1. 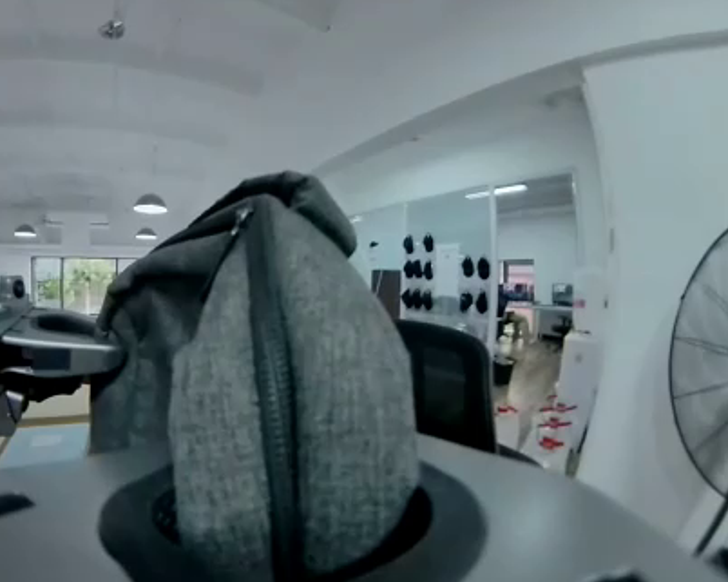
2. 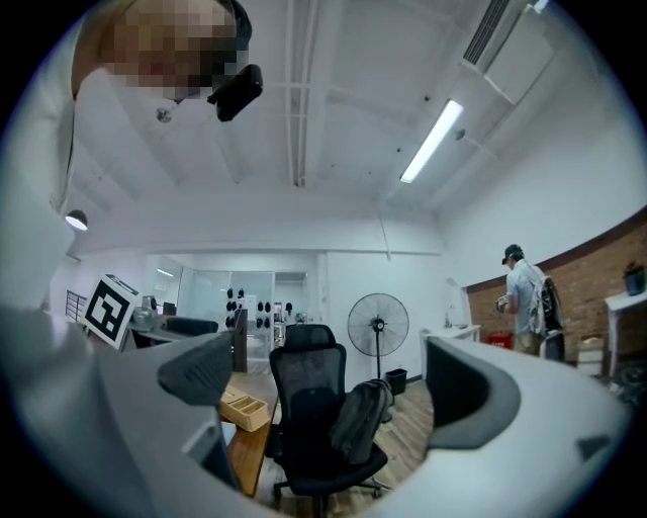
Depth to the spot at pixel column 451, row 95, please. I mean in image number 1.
1.3 m
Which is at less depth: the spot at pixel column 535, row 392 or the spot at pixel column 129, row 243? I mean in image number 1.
The spot at pixel column 535, row 392
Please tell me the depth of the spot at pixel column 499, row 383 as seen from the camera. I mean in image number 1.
3.3 m
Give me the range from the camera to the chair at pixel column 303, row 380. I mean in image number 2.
0.8 m
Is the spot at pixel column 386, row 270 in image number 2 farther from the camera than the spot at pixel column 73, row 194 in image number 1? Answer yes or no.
No
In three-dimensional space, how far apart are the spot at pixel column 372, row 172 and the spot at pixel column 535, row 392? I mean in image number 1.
3.7 m
